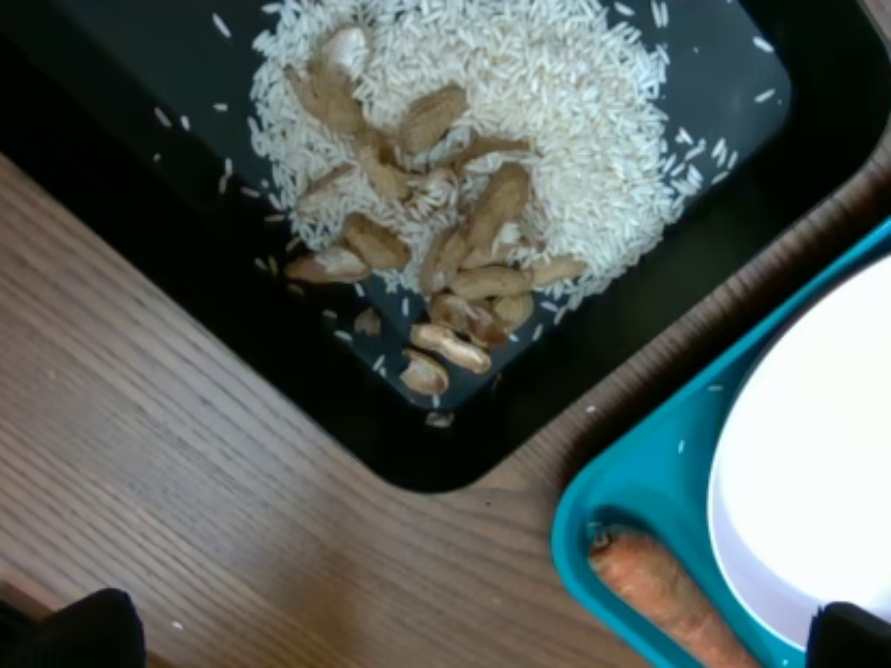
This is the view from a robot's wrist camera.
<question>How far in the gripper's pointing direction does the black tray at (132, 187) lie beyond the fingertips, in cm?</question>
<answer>Roughly 15.1 cm.</answer>
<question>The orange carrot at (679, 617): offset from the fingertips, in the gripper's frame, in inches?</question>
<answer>You'd move 3.1 in to the right, 5.0 in down and 5.2 in forward.</answer>
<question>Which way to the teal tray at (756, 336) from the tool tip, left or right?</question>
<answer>Right, as far as I can tell.</answer>
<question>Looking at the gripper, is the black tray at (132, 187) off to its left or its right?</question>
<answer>Left.</answer>
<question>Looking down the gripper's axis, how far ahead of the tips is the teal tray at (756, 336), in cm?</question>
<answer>About 14.5 cm along the axis.</answer>
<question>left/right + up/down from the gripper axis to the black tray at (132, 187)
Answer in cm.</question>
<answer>The alignment correction needed for the black tray at (132, 187) in the gripper frame is 10.8 cm to the left and 3.1 cm up.</answer>
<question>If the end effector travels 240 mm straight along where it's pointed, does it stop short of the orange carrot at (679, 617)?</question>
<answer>No.</answer>
